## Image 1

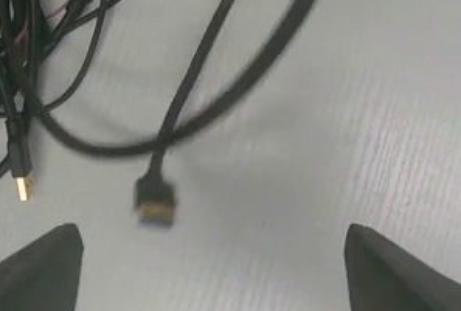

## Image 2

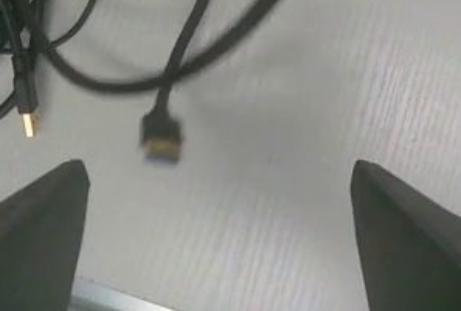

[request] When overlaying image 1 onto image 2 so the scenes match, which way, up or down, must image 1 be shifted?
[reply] up
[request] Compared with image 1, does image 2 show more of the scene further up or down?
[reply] down
